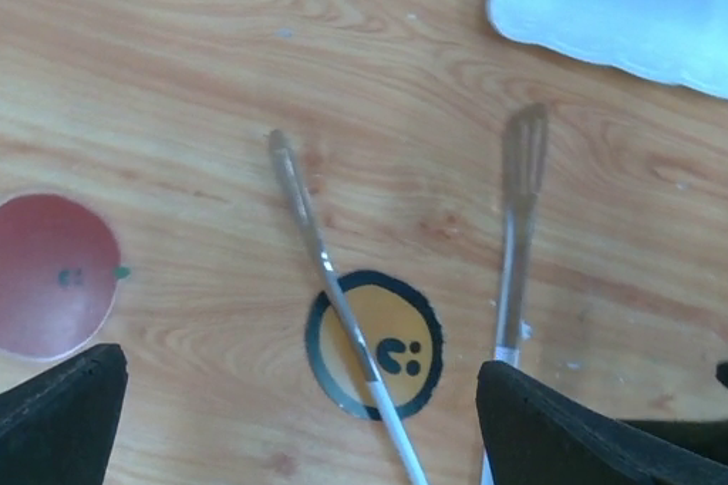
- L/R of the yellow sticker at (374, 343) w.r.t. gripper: right
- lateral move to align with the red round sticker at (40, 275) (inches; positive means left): +5.5
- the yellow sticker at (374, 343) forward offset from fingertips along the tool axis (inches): 5.0
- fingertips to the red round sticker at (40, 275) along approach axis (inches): 5.0
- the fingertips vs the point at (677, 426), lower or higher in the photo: higher
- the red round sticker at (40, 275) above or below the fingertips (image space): above
